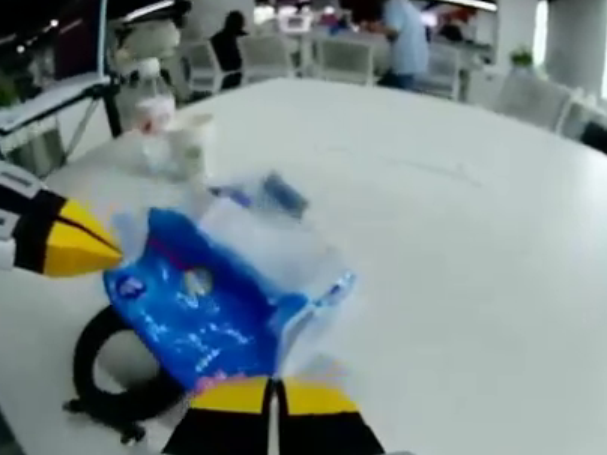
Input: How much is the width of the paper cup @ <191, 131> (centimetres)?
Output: 5.6 centimetres
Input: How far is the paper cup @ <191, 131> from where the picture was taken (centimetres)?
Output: 39.3 centimetres
